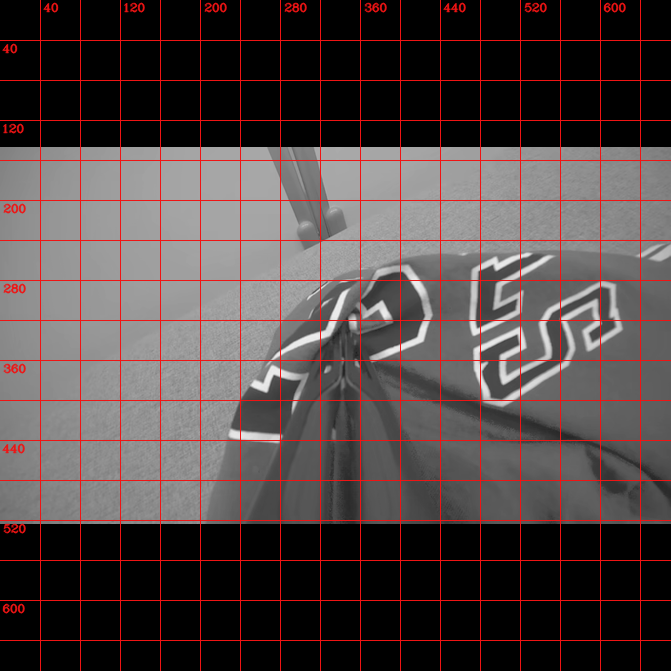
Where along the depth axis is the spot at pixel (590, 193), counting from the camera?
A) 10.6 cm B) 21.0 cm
B
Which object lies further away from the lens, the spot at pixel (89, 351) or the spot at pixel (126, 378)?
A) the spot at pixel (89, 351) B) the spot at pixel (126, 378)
A
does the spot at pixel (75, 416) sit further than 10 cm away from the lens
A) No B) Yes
B
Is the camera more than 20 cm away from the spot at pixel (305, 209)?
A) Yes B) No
A
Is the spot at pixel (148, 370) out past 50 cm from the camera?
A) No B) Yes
A
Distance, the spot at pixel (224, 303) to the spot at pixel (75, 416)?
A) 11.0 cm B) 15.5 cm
B
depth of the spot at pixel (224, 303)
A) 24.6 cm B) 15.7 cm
A
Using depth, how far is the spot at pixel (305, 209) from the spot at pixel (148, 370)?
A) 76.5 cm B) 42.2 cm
B
